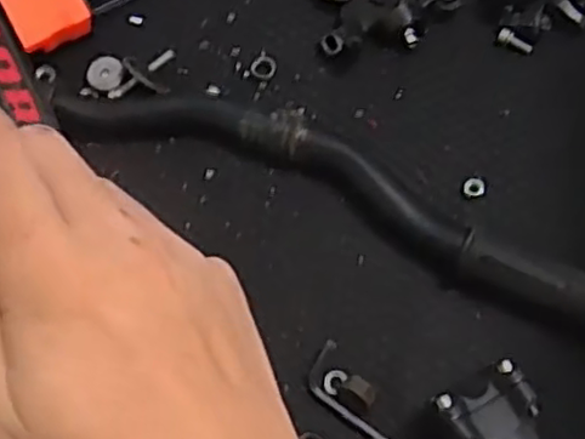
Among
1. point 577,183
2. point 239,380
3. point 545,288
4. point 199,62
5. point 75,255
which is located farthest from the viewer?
point 199,62

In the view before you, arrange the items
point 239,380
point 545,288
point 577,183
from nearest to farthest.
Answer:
point 239,380 < point 545,288 < point 577,183

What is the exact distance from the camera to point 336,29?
45.9cm

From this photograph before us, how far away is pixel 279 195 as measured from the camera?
430 millimetres

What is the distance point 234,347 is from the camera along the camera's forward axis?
23.0cm

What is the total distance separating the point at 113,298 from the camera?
0.205 meters

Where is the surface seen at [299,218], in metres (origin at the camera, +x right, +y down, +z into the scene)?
(0.004, 0.000, 0.424)

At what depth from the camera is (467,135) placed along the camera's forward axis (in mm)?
432

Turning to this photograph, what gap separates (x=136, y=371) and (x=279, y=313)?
204mm

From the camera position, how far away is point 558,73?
1.438 feet

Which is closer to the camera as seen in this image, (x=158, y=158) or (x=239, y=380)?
(x=239, y=380)

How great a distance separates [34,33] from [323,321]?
22.8cm

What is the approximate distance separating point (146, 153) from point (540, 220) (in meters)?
0.221

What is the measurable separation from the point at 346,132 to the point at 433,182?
5.7 cm

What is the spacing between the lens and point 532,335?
1.215 ft

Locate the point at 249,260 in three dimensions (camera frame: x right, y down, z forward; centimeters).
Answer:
(-2.3, 2.2, 41.8)

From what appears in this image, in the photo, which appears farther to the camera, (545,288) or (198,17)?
(198,17)

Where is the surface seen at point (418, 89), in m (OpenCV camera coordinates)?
(0.072, -0.075, 0.445)

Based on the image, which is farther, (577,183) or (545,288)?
(577,183)

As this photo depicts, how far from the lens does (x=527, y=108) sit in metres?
0.433

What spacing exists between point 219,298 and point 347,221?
19.1 cm

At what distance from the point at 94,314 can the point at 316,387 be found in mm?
200

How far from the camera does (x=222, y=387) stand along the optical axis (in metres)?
0.216
